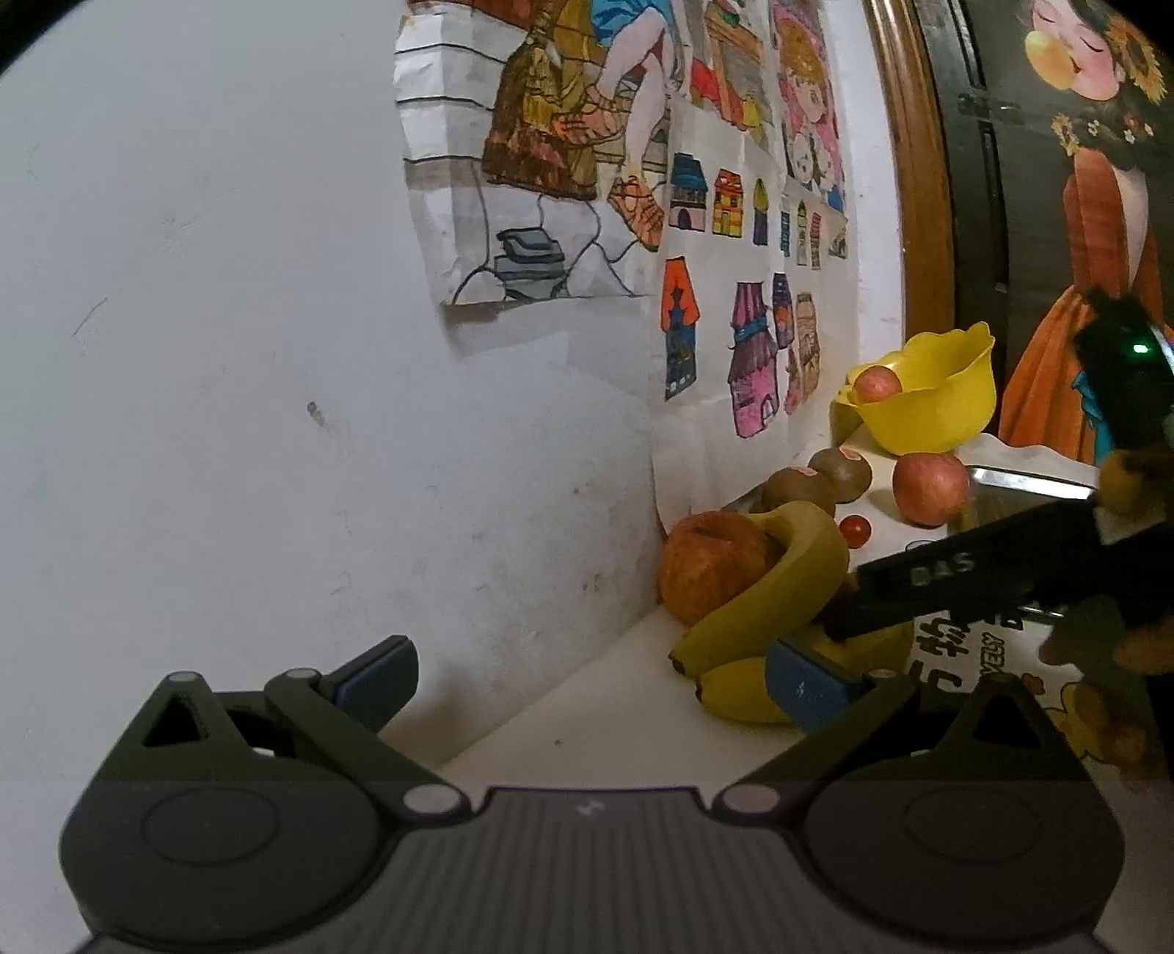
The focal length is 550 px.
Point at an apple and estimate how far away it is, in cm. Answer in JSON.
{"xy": [715, 555], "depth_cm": 27.0}
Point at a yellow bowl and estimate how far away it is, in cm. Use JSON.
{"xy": [943, 405], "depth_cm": 46.7}
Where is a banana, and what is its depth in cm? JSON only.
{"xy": [797, 588], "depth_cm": 24.8}
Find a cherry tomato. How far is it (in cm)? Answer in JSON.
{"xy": [858, 521], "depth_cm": 36.7}
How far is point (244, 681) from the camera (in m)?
0.137
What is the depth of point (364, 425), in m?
0.160
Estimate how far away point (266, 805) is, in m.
0.050
